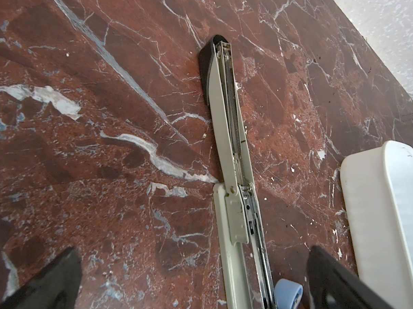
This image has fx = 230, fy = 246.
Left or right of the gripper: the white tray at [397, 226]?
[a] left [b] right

[b] right

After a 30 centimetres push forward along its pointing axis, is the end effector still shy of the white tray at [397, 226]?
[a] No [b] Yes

[a] No

